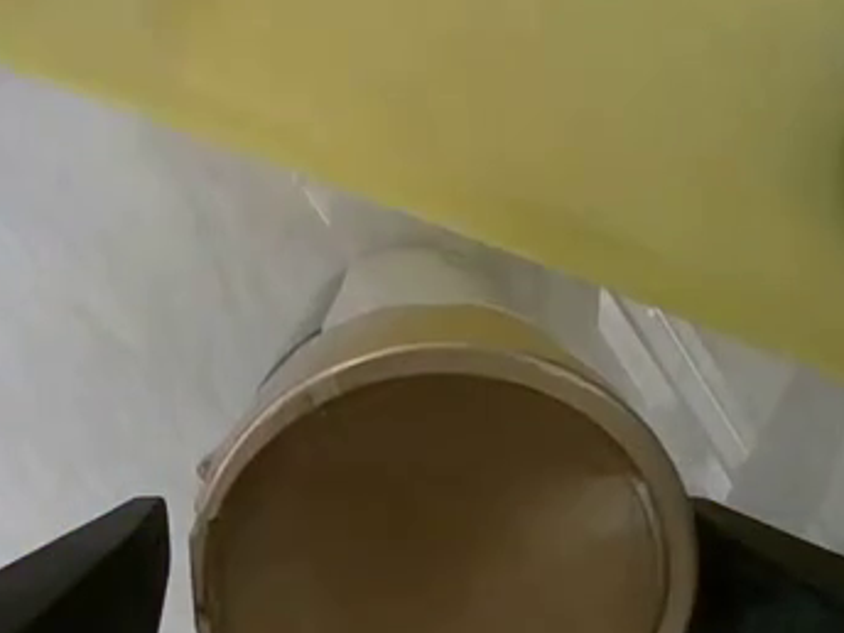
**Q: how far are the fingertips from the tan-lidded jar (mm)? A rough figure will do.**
15

